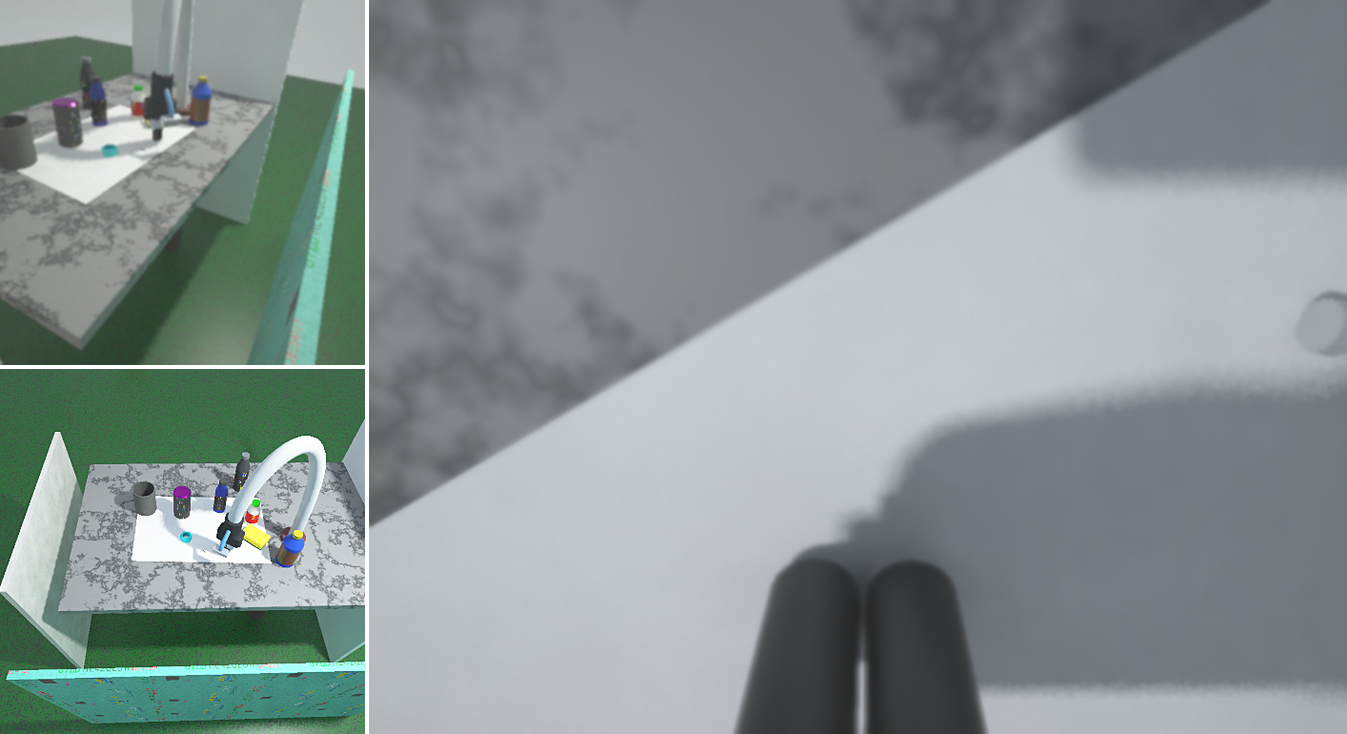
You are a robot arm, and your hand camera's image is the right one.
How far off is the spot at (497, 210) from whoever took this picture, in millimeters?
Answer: Estimated at 75mm.
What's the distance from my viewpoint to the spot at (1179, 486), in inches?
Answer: Somewhere near 3.5in.
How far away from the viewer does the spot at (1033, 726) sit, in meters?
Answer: Roughly 0.105m.
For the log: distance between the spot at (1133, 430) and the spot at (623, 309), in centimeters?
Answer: Roughly 7.3cm in a straight line.
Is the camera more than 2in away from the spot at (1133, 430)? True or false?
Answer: True
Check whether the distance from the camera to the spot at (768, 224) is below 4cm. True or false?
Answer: False
